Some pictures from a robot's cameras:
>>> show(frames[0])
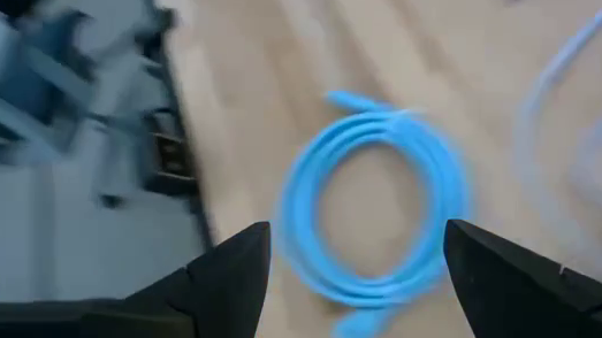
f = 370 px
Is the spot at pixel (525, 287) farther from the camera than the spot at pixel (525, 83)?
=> no
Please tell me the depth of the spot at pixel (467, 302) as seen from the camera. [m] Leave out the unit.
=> 0.090
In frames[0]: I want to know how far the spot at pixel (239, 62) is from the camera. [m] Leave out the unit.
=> 0.364
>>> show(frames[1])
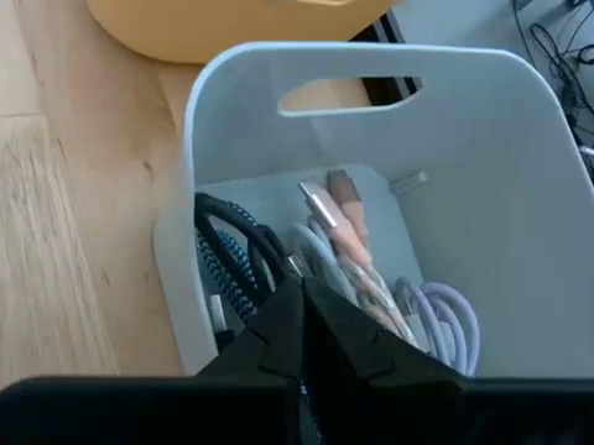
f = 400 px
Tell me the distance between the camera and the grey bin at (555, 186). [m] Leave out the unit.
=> 0.159
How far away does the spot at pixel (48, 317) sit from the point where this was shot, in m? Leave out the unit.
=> 0.123
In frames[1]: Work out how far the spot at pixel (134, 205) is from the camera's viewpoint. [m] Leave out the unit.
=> 0.146
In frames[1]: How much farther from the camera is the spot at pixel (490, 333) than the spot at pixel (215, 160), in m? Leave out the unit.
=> 0.042
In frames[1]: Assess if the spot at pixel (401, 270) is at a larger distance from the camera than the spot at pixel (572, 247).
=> yes
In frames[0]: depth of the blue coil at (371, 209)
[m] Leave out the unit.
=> 0.265
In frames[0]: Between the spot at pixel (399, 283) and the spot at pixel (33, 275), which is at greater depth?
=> spot at pixel (33, 275)
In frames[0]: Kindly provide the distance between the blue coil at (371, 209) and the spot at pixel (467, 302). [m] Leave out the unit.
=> 0.175
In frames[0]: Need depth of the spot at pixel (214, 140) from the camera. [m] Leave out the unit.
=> 0.356
